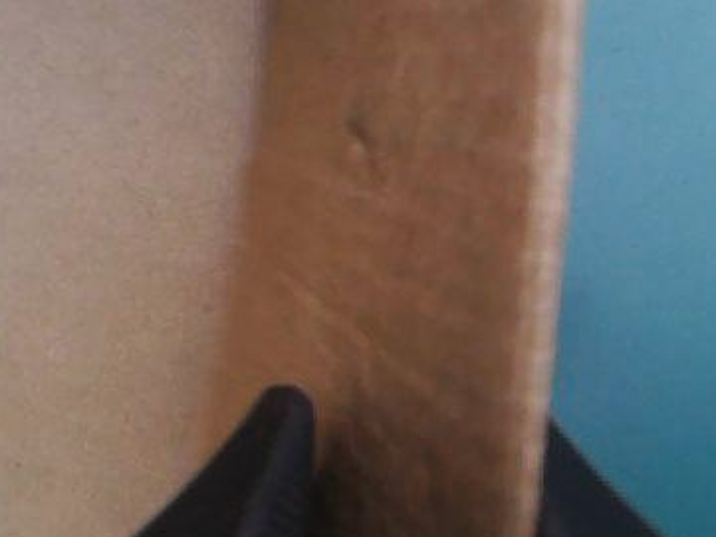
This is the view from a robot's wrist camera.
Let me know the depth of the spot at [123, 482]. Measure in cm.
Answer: Around 19.4 cm.
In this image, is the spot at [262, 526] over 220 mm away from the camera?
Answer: No.
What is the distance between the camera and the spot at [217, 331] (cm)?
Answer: The depth is 19.0 cm.
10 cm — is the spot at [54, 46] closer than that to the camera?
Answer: No.
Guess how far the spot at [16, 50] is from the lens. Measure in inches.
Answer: Estimated at 7.1 in.
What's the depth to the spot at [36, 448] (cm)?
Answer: Its depth is about 19.3 cm.
